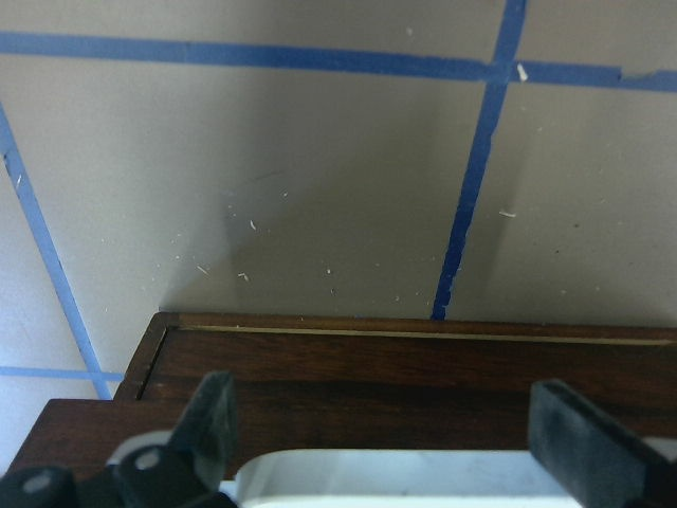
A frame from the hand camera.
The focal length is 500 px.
- Quick sanity check: the spot at x=180, y=61 more than 130 millimeters out from the camera?
- yes
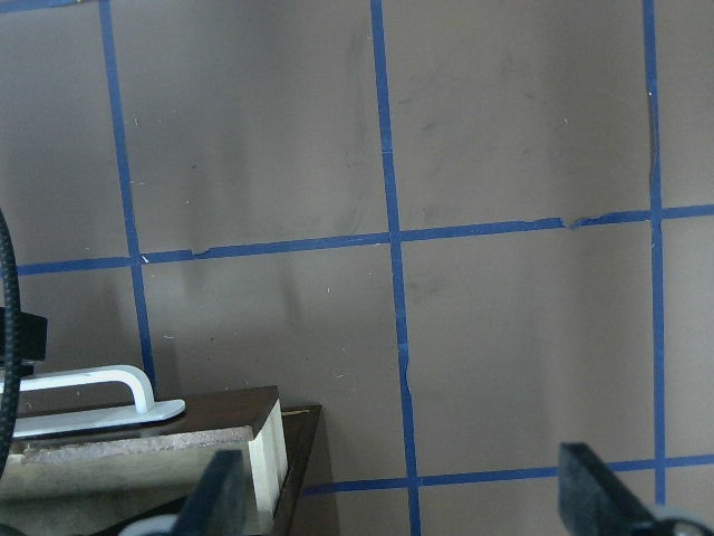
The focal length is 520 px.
- Quick sanity check: the spot at x=283, y=402 more than 320 millimeters out from the camera?
- yes
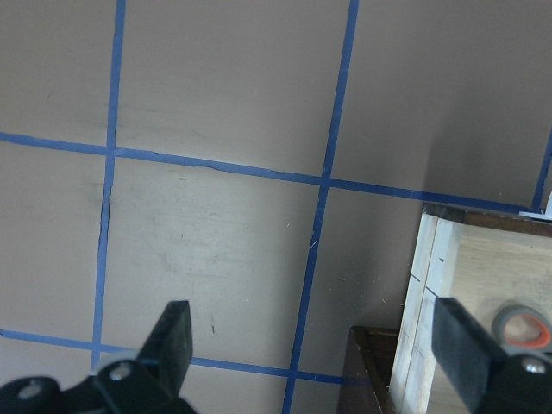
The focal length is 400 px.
- Quick sanity check: the spot at x=455, y=287 more than 200 millimeters out from the camera?
- yes
